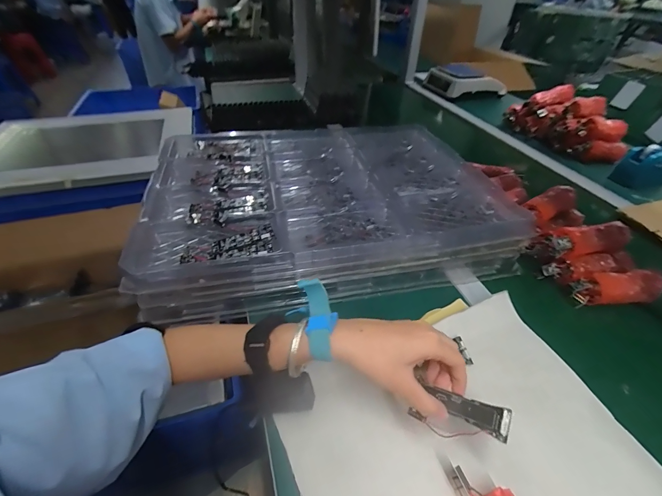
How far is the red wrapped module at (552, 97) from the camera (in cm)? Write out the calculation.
Endpoints: (531, 103), (575, 89)
Actual size ~ 12.7 cm
Size in the image = sqrt((575 - 531)**2 + (103 - 89)**2) = 46 px
Focal length ~ 320 px
Distance = focal length * actual size / size in the image = 320 * 12.7 / 46 = 88.3 cm
